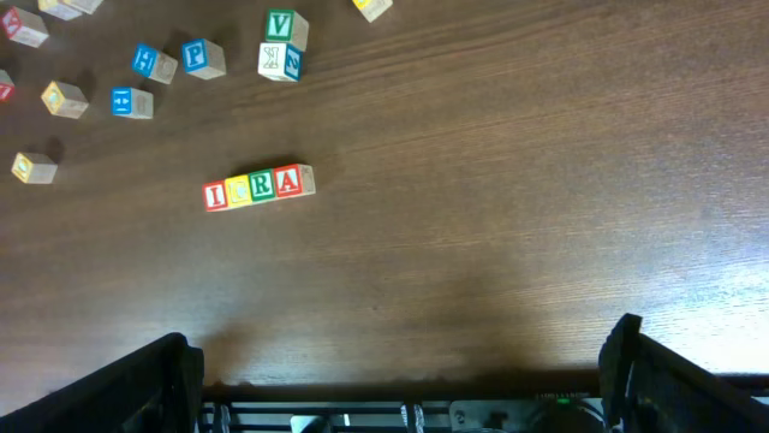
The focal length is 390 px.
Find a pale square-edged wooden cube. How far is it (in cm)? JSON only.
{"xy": [33, 167], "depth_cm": 50.2}
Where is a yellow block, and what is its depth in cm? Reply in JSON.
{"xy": [236, 184], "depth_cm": 41.3}
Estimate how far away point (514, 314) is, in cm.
36.5
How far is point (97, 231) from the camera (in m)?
0.515
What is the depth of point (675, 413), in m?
0.062
